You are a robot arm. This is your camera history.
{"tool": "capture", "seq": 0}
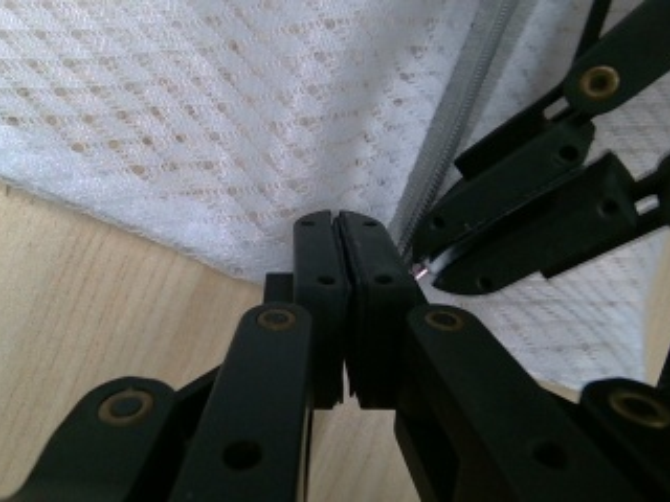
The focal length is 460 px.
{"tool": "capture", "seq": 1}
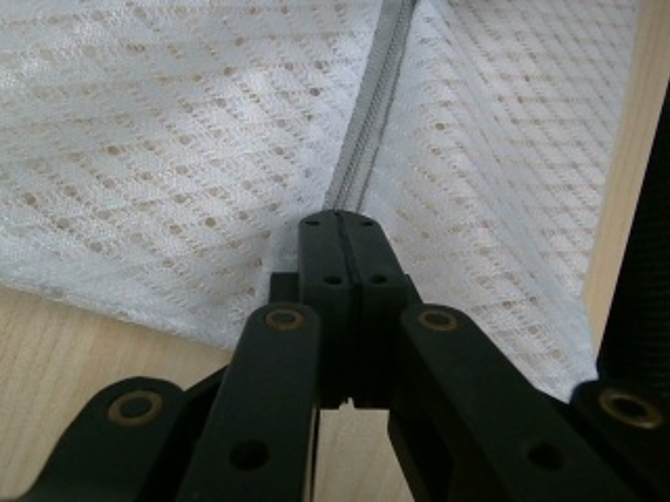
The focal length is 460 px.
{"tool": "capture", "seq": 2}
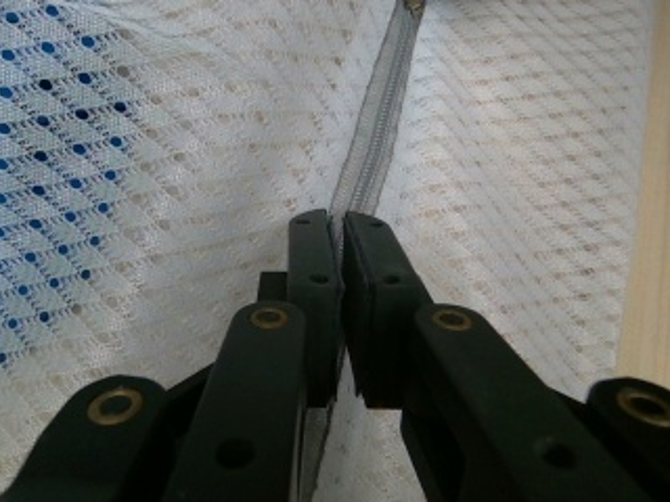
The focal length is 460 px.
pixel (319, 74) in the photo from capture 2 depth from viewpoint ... 0.110 m
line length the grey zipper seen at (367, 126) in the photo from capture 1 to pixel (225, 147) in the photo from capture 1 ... 0.036 m
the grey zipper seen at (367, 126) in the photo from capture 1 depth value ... 0.115 m
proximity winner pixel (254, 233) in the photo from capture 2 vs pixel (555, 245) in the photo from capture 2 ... pixel (254, 233) in the photo from capture 2
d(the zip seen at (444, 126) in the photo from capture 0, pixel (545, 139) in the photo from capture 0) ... 0.038 m
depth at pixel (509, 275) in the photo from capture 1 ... 0.129 m
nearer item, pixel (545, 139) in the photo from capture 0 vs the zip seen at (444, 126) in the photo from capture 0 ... pixel (545, 139) in the photo from capture 0
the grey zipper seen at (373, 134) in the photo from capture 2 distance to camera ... 0.112 m
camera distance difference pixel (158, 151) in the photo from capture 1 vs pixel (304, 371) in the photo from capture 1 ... 0.038 m
